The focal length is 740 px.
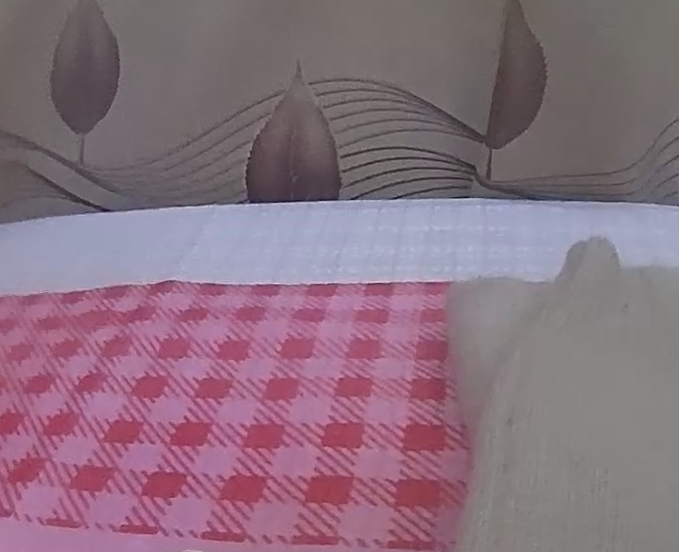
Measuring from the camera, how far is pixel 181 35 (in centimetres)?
41.3

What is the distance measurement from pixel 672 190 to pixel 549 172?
0.072 metres

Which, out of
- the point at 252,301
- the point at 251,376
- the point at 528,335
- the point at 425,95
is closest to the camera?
the point at 528,335

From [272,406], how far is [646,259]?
0.187 m

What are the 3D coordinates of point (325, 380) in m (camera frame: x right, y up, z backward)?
(-0.005, -0.036, -0.258)

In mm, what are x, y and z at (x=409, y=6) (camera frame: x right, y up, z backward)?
(33, 144, -380)

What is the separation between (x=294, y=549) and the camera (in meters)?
0.185

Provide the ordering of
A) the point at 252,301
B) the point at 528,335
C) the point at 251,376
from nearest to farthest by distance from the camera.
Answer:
1. the point at 528,335
2. the point at 251,376
3. the point at 252,301

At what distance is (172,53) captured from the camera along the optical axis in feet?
1.373

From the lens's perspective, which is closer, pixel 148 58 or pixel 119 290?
pixel 119 290

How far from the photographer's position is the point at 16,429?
249 mm

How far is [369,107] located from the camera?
41.1cm

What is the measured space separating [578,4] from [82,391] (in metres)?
0.290

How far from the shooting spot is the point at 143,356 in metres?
0.287

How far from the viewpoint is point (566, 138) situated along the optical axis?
1.243 feet

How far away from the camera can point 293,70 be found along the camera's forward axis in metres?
0.410

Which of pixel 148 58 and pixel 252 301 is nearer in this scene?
pixel 252 301

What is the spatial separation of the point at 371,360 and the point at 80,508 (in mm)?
116

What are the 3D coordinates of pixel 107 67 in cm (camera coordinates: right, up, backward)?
(-14.4, 12.8, -42.9)

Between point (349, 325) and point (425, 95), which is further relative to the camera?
point (425, 95)

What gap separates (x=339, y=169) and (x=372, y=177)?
0.020 meters

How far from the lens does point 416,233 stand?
367mm

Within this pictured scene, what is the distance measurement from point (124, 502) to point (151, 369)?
0.077 meters
